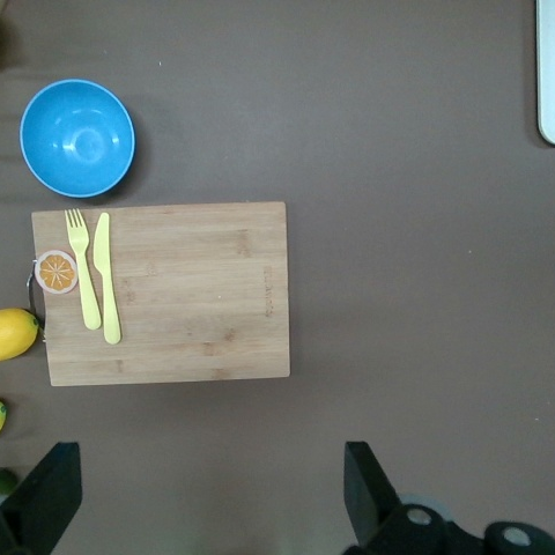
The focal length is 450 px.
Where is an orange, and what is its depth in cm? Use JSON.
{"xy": [57, 276], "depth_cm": 58.2}
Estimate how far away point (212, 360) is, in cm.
61.2
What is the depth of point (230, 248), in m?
0.59
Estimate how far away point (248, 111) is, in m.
0.58
